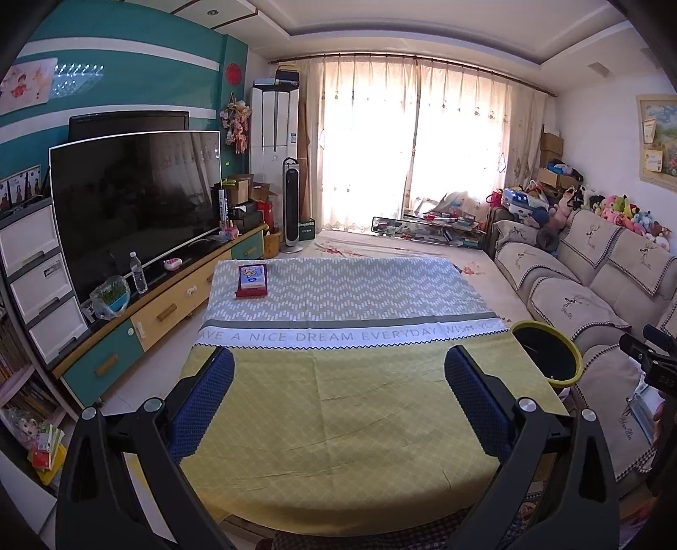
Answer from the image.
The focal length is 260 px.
distance pixel (289, 138) and the tablecloth at (339, 423)
about 278 centimeters
Measure pixel (215, 152) to the TV at (136, 199), straight line.
about 87 centimeters
I need to know which of the TV at (136, 199) and pixel (346, 251) is farther from the camera.
pixel (346, 251)
Q: distance between pixel (164, 285) and pixel (173, 260)?
about 22 centimeters
Checking: how far is the tablecloth at (339, 423) from my camera right now?
about 28 centimeters
